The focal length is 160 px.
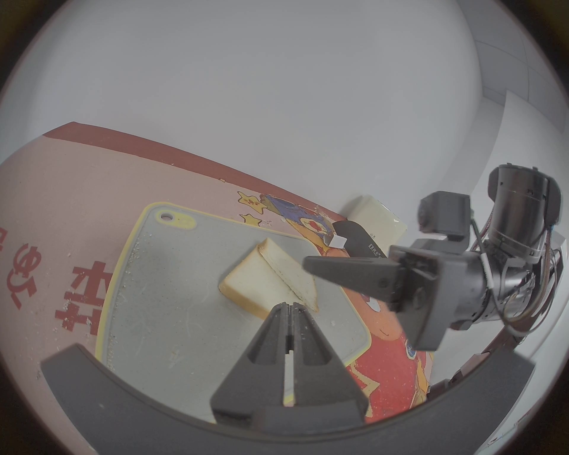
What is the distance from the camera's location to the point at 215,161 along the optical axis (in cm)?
35.1

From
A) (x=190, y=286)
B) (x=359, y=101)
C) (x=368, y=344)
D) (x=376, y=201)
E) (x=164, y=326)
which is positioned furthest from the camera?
(x=376, y=201)

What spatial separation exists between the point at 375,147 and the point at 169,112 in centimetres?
66.0

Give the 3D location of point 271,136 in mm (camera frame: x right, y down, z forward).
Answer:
(-28, -231, 365)

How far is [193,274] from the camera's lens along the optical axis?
0.370 feet

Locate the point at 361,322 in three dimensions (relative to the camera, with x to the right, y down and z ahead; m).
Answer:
(0.101, 0.123, 0.168)

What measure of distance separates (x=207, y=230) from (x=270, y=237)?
3.42 inches

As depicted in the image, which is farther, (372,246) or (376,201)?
(376,201)

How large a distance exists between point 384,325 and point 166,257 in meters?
0.30

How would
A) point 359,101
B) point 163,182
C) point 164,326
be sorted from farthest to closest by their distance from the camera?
point 359,101 → point 163,182 → point 164,326

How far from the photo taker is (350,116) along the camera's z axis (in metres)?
0.40

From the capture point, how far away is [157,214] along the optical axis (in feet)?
0.44

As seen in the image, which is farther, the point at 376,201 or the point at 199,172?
the point at 376,201

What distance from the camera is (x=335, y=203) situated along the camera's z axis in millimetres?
615

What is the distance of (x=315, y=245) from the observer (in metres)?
0.28

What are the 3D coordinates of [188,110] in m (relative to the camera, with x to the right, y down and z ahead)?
(-0.204, -0.252, 0.255)

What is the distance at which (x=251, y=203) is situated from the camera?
279 millimetres

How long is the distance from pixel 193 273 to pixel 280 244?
0.413ft

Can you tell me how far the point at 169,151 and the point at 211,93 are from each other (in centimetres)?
15.5

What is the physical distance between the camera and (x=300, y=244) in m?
0.25

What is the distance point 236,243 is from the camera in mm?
170

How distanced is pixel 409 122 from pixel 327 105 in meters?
0.47

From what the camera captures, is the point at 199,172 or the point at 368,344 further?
the point at 199,172
